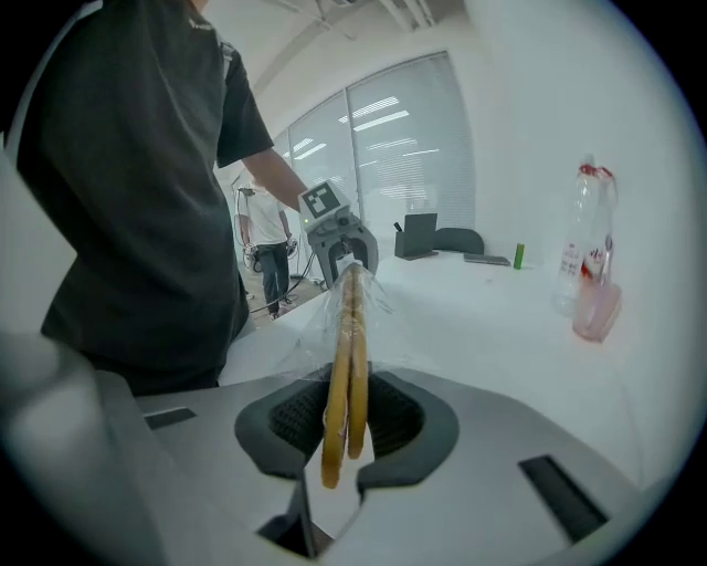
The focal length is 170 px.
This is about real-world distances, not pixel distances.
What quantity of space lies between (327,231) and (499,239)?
1.337 meters

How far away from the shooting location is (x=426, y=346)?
0.223m

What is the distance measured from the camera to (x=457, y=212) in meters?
1.146

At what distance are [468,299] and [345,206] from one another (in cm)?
31.7

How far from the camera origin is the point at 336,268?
0.299 m

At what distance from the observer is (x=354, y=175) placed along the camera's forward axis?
1.601 m

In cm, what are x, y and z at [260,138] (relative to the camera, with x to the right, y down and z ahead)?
(-19.4, -30.3, 26.5)

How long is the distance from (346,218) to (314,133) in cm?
229.0

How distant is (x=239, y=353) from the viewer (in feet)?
0.808

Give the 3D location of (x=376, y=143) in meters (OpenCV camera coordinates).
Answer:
(0.236, -1.306, 1.313)

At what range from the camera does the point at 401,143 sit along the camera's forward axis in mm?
1181

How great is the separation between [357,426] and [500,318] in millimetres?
318

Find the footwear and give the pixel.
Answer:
(344, 366)

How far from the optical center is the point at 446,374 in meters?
0.173

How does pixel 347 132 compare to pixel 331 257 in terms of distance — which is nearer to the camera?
pixel 331 257

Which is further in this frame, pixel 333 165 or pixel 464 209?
pixel 333 165

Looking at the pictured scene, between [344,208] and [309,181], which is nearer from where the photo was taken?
[344,208]

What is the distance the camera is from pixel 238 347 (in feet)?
0.843
